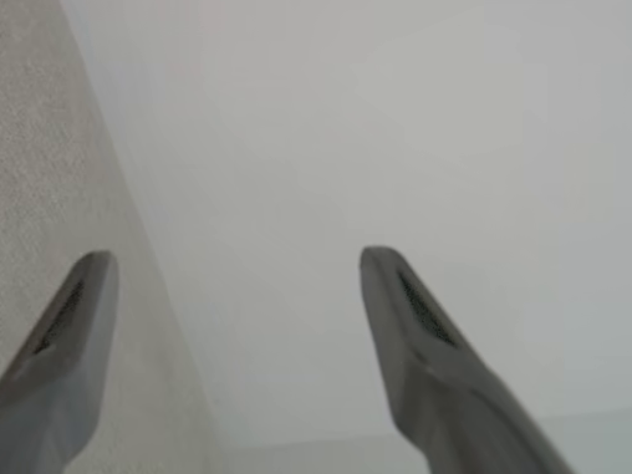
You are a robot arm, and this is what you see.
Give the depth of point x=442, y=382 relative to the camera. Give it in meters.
0.077m

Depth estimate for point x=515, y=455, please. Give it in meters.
0.069m

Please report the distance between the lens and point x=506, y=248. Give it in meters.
0.679m

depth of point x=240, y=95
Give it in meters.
0.559m

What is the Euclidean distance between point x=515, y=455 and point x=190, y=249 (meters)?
0.618m

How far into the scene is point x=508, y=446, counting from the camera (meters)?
0.070m

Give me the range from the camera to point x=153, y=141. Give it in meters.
0.578m

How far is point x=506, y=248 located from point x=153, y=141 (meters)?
0.384m

